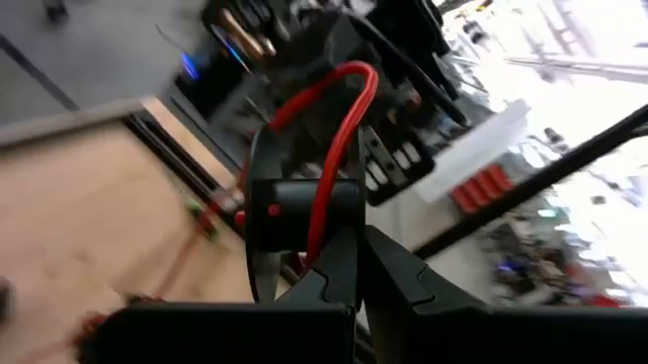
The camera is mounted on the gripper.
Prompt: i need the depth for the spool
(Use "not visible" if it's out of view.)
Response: About 0.11 metres

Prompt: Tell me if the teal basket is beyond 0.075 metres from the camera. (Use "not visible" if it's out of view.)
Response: not visible

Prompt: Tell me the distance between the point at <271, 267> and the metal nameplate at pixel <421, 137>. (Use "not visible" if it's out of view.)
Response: not visible

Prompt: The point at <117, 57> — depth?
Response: About 2.32 metres

